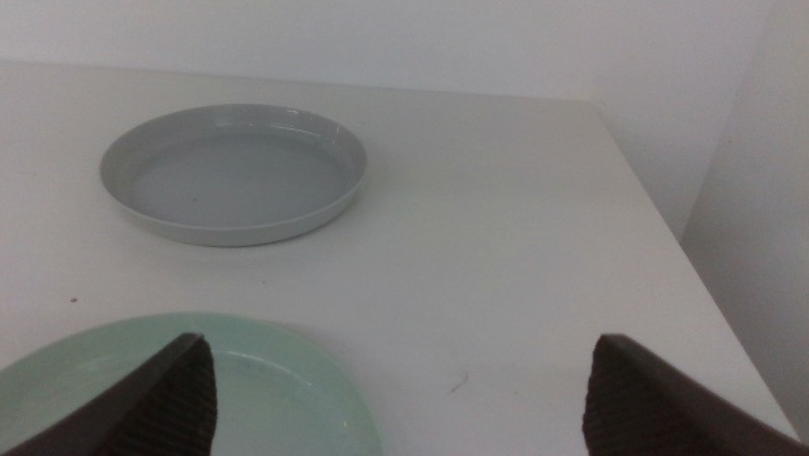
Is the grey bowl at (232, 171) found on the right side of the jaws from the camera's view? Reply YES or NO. NO.
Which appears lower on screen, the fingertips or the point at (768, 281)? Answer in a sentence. In the frame, the fingertips appear lower than the point at (768, 281).
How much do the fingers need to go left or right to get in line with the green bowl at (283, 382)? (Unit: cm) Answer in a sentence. Measured left/right from the fingertips, the green bowl at (283, 382) sits 5.0 cm to the left.
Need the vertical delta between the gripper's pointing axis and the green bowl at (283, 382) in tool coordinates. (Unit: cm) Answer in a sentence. The up/down offset of the green bowl at (283, 382) from the tool axis, in the gripper's own frame, is 10.8 cm down.
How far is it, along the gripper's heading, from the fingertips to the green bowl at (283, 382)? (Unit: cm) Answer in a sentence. Measured along the approach axis, the fingertips are short of the green bowl at (283, 382) by 14.7 cm.
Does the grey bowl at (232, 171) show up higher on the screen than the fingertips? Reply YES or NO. YES.
